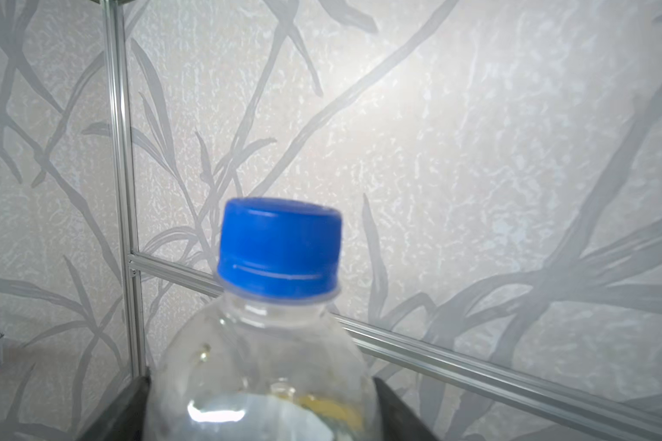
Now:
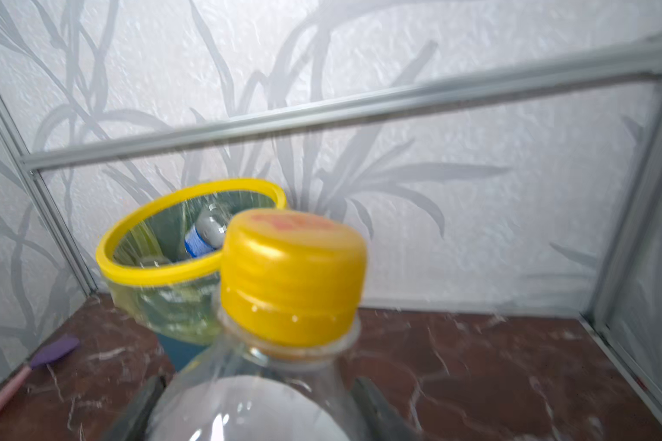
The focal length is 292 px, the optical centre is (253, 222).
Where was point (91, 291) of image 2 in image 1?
hidden
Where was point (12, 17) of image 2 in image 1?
[174, 143]
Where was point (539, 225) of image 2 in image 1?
out of view
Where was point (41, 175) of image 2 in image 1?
[140, 274]
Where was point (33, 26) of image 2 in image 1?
[189, 157]
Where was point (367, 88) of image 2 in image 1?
[590, 385]
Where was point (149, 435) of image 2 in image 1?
on the gripper
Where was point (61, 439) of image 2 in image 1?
out of view
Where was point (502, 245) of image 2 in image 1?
out of view
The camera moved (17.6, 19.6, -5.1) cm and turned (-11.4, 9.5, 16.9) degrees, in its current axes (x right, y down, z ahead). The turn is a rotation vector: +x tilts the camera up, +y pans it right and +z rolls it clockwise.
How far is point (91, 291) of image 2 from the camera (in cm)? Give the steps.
Match in image 1: hidden, so can't triangulate
Estimated depth ≈ 92.8 cm
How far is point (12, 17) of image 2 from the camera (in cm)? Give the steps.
Match in image 1: (174, 143)
Lens distortion: small, but non-square pixels can throw off triangulation
Estimated depth ≈ 60.8 cm
